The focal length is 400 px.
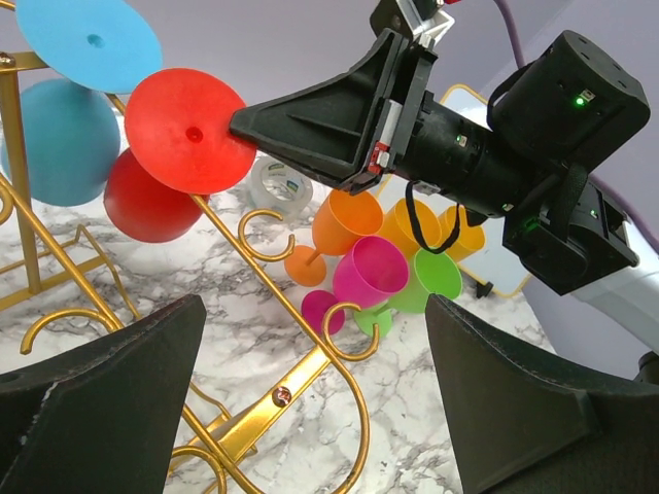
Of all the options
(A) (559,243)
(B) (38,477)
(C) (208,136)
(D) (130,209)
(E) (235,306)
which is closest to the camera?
(B) (38,477)

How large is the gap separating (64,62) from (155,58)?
53 mm

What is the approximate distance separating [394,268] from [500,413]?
1.505 feet

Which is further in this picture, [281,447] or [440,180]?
[281,447]

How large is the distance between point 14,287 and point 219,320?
0.769 ft

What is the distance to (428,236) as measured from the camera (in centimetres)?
61.2

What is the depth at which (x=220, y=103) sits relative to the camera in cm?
24.4

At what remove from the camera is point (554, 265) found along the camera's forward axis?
0.929 feet

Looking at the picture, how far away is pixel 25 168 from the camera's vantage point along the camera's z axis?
27.7cm

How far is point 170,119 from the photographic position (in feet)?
0.745

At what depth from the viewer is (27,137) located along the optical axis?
0.900ft

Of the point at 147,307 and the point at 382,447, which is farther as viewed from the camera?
the point at 382,447

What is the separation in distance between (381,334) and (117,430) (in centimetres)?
60.9

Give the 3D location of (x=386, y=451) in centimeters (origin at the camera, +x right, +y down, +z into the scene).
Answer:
(7.7, 28.4, 57.2)

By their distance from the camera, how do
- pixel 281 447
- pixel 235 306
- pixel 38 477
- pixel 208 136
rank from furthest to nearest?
pixel 235 306, pixel 281 447, pixel 208 136, pixel 38 477

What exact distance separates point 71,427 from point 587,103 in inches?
10.72

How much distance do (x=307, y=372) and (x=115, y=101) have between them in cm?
19.4

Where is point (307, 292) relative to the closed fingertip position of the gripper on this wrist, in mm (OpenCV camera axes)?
(-34, 46, 490)

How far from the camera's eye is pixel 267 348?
562 millimetres

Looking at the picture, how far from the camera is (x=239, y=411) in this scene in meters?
0.504

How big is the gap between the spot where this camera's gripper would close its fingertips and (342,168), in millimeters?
124

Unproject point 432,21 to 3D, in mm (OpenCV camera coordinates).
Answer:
(70, -163, 282)

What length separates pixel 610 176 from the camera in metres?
0.790

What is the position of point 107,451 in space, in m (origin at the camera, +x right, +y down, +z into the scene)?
(-0.048, 0.042, 0.085)

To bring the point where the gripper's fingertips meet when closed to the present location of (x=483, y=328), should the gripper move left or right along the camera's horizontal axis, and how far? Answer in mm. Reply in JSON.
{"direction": "right", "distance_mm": 46}

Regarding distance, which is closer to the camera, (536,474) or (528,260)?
(536,474)

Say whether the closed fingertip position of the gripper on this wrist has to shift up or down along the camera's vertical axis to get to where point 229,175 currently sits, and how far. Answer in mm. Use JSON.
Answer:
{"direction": "up", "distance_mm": 65}
